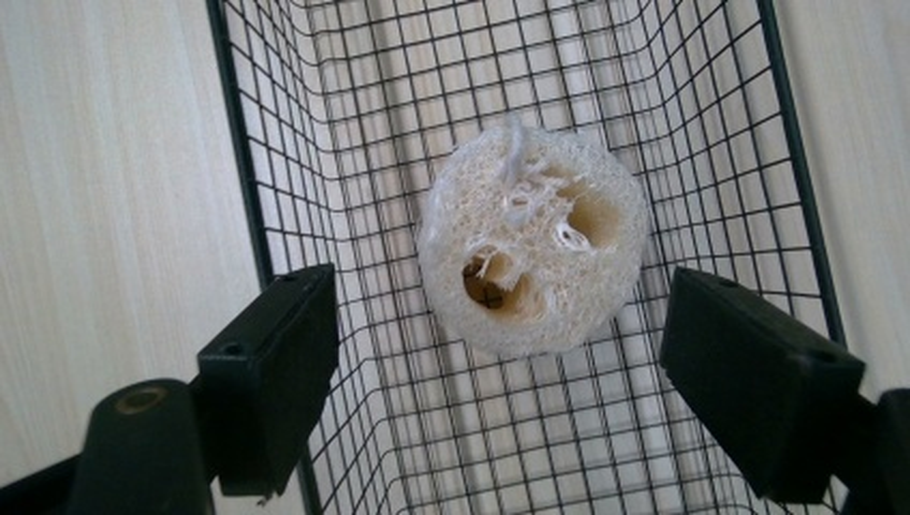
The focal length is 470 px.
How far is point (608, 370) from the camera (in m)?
0.20
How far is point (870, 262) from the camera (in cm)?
19.3
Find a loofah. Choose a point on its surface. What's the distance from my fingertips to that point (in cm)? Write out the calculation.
Where the fingertips would meet: at (491, 284), depth: about 11.2 cm
Loofah: at (533, 243), depth: about 12.0 cm
Forward = object depth - fingertip depth = 12.0 - 11.2 = 0.8 cm
Right of the fingertips: about 1.1 cm
Down from the fingertips: about -1.0 cm
Distance = sqrt(forward^2 + right^2 + down^2) = sqrt(0.8^2 + 1.1^2 + (-1.0)^2) = 1.7 cm
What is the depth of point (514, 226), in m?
0.12
